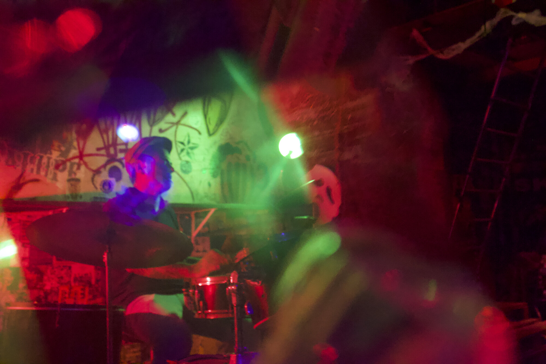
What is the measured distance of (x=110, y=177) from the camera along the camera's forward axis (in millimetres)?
4340

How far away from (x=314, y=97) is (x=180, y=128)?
6.62 ft

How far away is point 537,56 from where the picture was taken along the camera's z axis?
356cm

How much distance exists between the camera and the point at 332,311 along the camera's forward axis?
2.95 metres

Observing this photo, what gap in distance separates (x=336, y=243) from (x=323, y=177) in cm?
74

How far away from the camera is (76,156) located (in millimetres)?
4145

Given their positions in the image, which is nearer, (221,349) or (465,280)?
(465,280)

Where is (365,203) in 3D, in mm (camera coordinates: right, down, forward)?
(847, 199, 3275)

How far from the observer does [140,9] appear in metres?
4.02

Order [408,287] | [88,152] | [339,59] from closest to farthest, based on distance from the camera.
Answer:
[408,287] → [339,59] → [88,152]

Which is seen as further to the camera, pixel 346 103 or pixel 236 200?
pixel 236 200

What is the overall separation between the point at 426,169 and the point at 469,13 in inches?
51.3

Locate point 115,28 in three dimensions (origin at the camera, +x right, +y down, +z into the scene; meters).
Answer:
(-1.75, -1.71, 3.99)

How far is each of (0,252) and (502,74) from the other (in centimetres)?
551

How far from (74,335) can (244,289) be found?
1.10 metres

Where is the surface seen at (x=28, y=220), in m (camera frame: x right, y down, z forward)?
(-2.50, 0.40, 3.66)

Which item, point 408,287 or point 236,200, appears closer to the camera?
point 408,287

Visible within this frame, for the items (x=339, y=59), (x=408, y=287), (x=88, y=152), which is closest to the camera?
(x=408, y=287)

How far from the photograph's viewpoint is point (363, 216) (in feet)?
10.8

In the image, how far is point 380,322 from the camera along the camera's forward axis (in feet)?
9.47

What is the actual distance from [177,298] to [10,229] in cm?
212

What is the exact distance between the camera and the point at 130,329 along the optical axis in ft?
8.42

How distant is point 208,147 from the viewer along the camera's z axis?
199 inches
